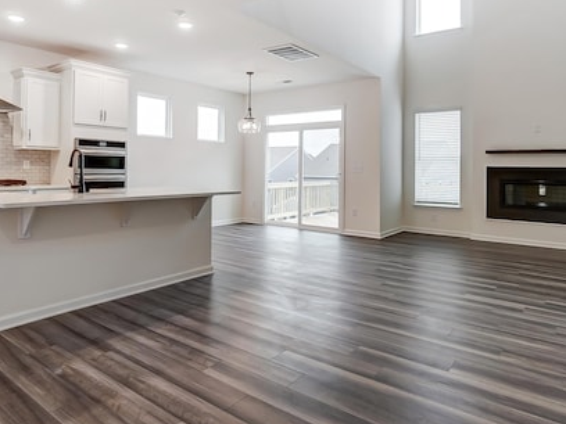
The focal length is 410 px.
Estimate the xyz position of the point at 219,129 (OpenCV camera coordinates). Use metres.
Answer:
(-1.31, -1.72, 8.17)

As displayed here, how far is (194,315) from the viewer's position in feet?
10.9

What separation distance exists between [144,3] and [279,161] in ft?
15.7

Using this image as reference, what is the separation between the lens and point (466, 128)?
23.5 feet

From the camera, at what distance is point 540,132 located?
651cm

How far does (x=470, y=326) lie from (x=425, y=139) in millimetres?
5100

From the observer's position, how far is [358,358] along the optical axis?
2662 mm

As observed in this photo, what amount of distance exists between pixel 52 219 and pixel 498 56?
23.0ft

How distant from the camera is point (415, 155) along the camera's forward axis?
25.4 ft

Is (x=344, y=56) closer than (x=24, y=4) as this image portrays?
No

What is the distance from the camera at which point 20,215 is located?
2936 mm

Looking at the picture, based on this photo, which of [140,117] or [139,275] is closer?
[139,275]

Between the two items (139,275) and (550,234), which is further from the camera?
(550,234)

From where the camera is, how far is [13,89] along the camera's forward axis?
501 cm

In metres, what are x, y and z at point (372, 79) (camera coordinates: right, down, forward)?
(1.54, -2.32, 6.96)

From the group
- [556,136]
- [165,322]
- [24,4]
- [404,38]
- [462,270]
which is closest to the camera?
[165,322]

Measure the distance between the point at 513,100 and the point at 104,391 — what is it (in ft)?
23.2

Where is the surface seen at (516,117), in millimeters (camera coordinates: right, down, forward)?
(3777, -1565, 6670)

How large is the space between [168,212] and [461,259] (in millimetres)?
3822

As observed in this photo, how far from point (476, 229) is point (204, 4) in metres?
5.72

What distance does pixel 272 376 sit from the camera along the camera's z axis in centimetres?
241

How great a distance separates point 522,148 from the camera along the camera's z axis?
6.63m

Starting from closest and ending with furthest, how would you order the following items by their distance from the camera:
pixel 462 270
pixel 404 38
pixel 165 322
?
pixel 165 322, pixel 462 270, pixel 404 38
